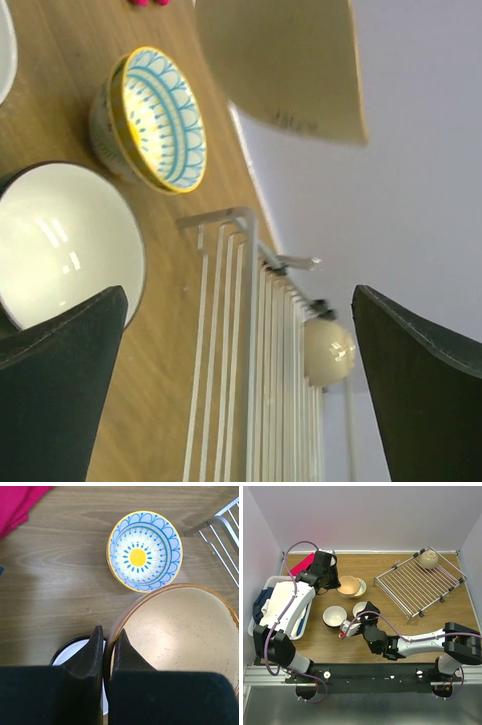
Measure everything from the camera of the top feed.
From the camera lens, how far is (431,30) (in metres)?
0.525

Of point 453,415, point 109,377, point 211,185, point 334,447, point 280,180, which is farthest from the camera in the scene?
point 334,447

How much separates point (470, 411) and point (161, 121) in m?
0.369

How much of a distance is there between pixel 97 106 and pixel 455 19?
0.487 m

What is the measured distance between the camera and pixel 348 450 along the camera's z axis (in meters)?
0.654

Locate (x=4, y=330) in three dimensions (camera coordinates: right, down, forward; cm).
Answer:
(-11.4, 4.3, 19.2)

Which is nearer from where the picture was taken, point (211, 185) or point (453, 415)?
point (453, 415)

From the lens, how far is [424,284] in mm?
706

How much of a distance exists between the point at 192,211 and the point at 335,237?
13.16 inches

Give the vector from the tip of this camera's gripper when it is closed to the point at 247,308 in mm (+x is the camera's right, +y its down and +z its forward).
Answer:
(7, 39, 204)

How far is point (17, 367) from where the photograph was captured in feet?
0.278

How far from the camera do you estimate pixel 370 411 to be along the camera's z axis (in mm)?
826

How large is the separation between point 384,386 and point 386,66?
1.858 feet

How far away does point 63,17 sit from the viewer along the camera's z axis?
33.5 cm

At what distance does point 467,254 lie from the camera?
0.655 meters

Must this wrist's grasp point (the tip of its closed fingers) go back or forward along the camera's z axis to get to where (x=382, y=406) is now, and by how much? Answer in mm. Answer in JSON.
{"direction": "back", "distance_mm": 37}

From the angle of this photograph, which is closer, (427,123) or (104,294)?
(104,294)

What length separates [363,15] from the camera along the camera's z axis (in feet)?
1.775

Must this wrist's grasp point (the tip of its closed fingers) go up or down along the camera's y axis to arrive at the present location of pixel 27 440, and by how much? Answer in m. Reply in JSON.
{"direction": "down", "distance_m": 0.024}

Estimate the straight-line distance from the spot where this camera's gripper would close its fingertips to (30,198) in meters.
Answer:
0.156

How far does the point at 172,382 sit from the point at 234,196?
0.976ft

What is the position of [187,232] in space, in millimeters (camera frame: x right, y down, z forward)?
(-62, -10, 459)

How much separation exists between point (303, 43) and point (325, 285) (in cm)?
66.2

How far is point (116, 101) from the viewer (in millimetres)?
282

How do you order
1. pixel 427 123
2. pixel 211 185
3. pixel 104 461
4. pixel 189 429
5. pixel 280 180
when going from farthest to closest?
1. pixel 280 180
2. pixel 427 123
3. pixel 211 185
4. pixel 189 429
5. pixel 104 461

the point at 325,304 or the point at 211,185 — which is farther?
the point at 325,304

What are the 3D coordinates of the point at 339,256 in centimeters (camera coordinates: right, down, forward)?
(18.5, 2.9, 73.1)
